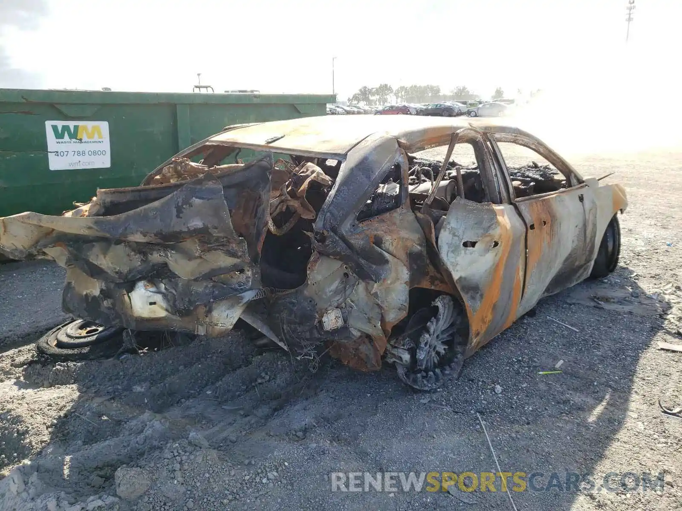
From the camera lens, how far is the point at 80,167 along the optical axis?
593 centimetres

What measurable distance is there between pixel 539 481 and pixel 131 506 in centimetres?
192

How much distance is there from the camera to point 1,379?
3256 mm

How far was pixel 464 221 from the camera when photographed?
3002 millimetres

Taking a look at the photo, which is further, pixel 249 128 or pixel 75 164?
pixel 75 164

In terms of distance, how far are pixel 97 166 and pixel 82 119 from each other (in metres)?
0.56

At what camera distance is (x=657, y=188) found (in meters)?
9.42

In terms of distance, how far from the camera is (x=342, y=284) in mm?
2742

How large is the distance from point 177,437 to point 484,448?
5.38 feet

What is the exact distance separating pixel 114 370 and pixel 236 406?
921 millimetres

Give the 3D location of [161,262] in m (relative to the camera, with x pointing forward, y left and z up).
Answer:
(2.67, 0.96, -0.04)

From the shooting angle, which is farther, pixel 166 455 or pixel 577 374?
pixel 577 374

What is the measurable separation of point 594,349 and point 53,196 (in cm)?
579

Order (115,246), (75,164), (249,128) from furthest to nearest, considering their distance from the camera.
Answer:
(75,164), (249,128), (115,246)

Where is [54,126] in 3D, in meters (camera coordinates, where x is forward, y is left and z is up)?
(5.61, 3.22, 1.46)

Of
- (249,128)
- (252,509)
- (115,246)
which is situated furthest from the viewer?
(249,128)

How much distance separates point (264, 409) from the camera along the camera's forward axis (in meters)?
3.02

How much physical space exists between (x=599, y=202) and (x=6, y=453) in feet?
15.4

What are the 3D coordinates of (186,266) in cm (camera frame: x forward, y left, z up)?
(265, 82, -6)

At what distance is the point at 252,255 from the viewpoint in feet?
8.71

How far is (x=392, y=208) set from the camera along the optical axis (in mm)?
2941

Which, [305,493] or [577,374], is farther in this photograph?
[577,374]

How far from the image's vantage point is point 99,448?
8.29 feet
